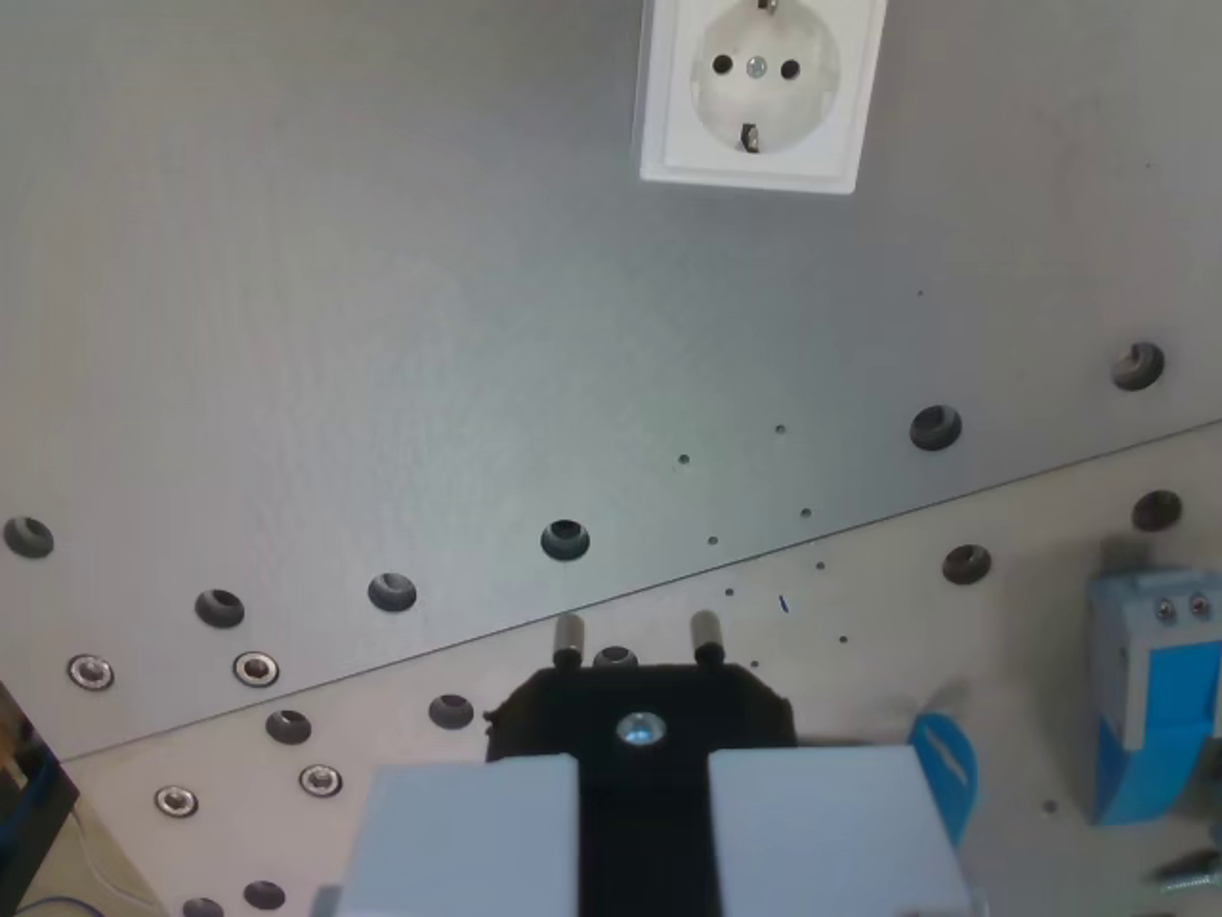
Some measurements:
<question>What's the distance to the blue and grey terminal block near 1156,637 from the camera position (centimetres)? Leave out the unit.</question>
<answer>40.9</answer>
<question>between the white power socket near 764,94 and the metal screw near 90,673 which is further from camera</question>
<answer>metal screw</answer>
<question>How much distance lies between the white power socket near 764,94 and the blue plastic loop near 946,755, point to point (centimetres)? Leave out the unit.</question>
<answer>26.7</answer>
